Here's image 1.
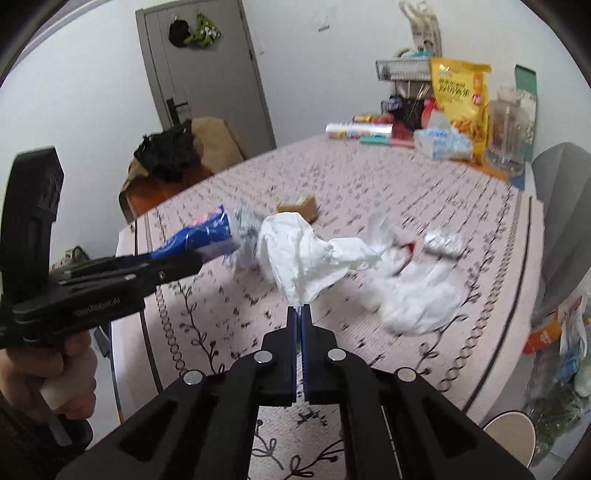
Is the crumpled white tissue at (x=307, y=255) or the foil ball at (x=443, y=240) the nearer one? The crumpled white tissue
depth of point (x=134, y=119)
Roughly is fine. 109 centimetres
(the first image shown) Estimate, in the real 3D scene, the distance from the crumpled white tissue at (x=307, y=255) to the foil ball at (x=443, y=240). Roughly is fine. 17 centimetres
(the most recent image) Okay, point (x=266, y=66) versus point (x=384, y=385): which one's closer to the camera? Point (x=384, y=385)
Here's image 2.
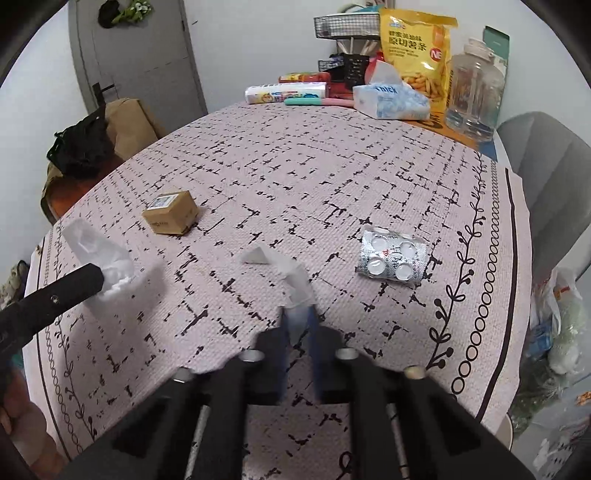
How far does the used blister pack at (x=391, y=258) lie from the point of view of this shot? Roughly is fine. 13 centimetres
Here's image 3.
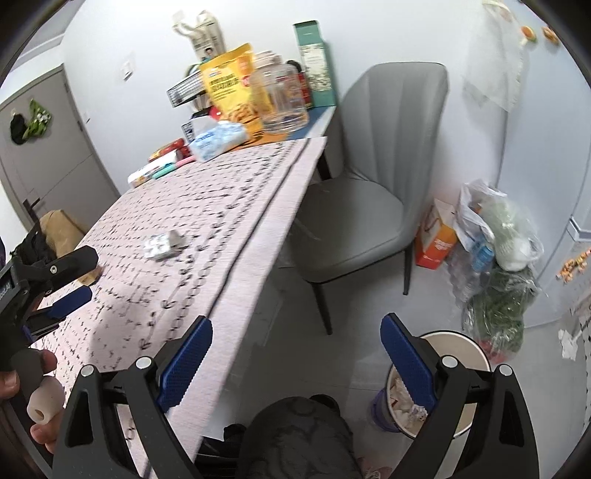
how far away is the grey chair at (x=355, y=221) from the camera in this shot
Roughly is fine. 67 centimetres
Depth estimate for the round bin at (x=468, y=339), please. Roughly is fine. 36 centimetres
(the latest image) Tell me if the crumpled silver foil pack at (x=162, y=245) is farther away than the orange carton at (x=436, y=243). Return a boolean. False
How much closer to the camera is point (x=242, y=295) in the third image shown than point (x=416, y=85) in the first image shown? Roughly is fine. 41 centimetres
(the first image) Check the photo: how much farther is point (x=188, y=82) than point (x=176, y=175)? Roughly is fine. 47 centimetres
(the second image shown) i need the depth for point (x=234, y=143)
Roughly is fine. 31 centimetres
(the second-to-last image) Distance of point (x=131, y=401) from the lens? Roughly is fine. 10 centimetres
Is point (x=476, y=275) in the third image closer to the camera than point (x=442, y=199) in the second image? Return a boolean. False
